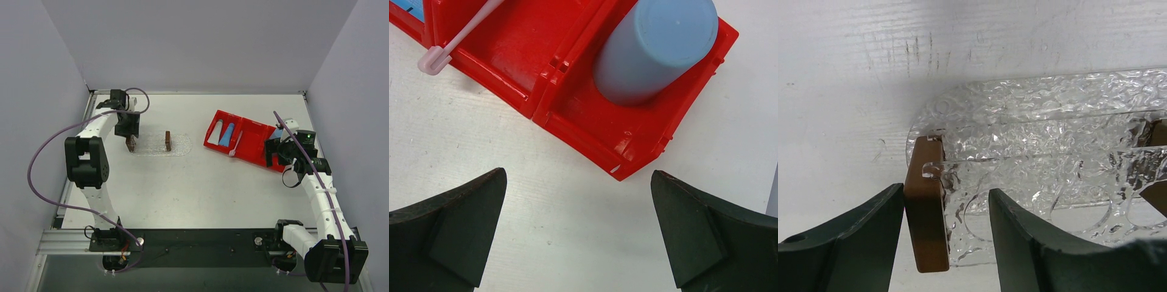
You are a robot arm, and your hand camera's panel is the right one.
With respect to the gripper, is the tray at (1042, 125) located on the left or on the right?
With the gripper as reference, the tray at (1042, 125) sits to the right.
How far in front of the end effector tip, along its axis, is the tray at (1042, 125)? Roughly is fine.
Along where the gripper points, the separation between its tips and the tray at (1042, 125) is 7 centimeters.
